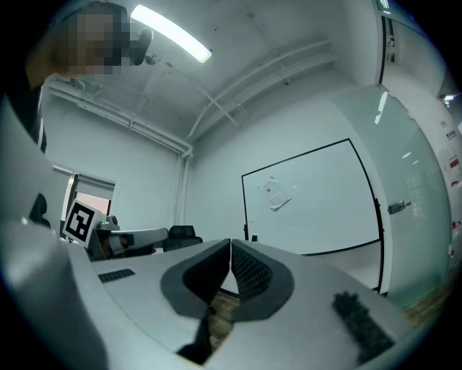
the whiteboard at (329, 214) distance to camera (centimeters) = 69.5
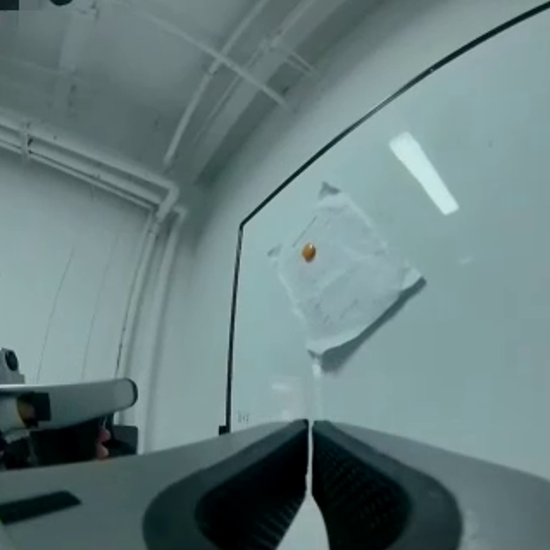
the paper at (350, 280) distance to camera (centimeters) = 40.0
